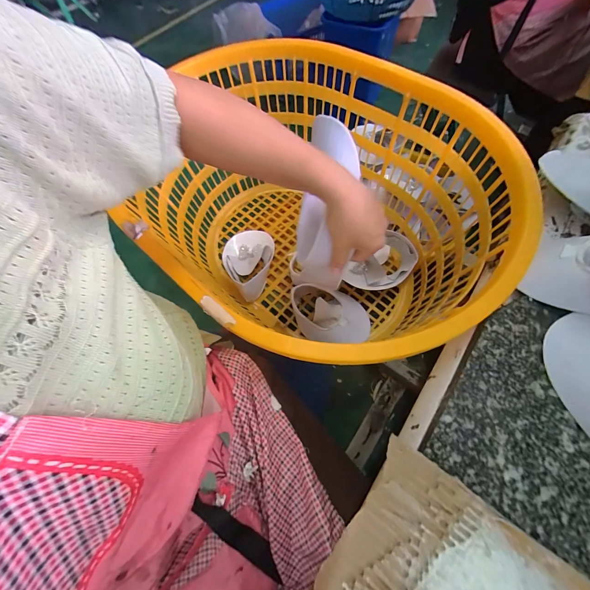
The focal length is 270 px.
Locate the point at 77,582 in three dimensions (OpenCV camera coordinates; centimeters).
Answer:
(-13.5, 17.8, 16.7)

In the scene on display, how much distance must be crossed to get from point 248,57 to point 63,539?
67.6 cm

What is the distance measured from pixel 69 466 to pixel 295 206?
25.97 inches

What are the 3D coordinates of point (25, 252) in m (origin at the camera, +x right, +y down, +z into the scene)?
(-0.123, -0.019, 0.124)

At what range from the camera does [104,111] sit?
172 mm

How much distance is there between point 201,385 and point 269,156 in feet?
0.81

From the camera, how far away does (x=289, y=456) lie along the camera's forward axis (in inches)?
13.19

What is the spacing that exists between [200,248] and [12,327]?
21.99 inches

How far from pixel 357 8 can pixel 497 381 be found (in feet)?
5.46

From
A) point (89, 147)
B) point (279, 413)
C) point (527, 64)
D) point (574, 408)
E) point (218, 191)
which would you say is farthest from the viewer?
point (527, 64)

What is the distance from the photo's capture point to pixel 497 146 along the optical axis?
1.220 feet

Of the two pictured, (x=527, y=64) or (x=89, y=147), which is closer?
(x=89, y=147)

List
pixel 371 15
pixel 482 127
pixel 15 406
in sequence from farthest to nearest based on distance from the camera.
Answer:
pixel 371 15 → pixel 482 127 → pixel 15 406

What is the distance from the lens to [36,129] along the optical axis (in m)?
0.14

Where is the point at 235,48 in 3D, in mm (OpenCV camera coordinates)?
(-109, -447, 496)

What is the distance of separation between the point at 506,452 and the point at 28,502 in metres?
0.33

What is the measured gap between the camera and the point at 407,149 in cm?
49.6

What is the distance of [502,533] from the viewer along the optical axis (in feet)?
0.69

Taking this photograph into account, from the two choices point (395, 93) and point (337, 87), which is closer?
point (395, 93)

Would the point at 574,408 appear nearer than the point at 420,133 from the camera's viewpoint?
Yes

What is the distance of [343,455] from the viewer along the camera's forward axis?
15.72 inches

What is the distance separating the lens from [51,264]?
135 millimetres

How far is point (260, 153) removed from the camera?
10.30 inches
